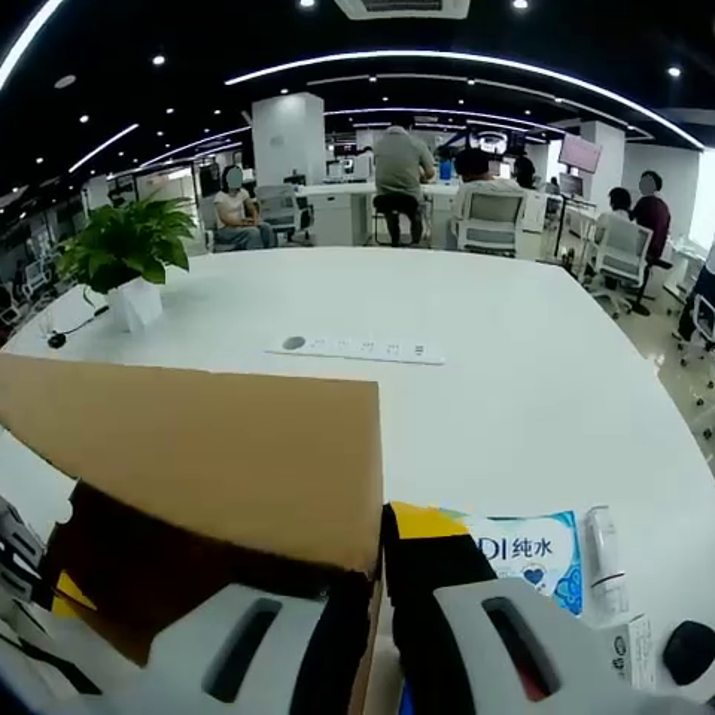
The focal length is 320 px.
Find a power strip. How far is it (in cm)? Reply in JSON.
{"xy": [382, 350], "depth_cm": 49.1}
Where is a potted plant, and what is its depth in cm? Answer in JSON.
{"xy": [121, 253], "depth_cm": 47.3}
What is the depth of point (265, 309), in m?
0.633
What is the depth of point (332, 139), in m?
4.893
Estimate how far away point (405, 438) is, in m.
0.350
